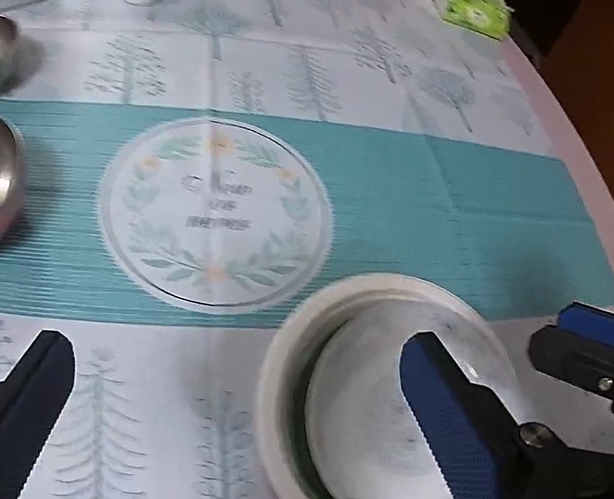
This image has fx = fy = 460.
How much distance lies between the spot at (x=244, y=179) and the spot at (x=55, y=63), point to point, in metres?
0.258
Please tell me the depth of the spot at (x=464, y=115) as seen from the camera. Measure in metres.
0.576
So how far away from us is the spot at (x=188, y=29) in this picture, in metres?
0.512
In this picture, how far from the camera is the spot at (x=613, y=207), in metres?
0.587
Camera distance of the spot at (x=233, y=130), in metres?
0.443
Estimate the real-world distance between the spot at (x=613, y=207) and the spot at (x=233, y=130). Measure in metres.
0.563
